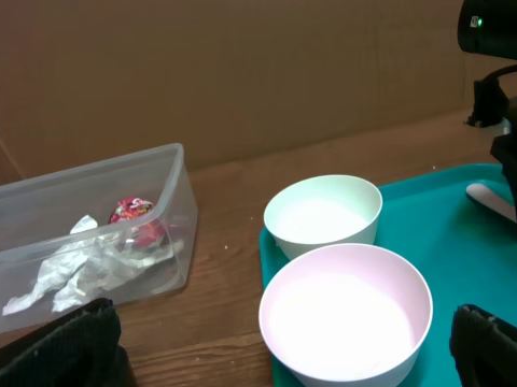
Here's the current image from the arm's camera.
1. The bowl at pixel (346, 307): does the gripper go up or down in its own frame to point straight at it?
down
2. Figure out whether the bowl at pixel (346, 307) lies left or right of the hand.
right
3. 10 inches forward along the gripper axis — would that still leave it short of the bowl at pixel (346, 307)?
nope
